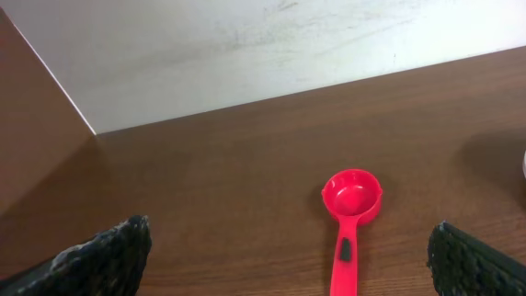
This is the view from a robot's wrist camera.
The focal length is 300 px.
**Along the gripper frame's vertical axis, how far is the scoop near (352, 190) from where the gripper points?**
You'd move 13.1 cm down.

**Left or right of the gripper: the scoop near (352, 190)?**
I'm going with right.

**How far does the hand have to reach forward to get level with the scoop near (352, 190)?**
Something like 19.6 cm.

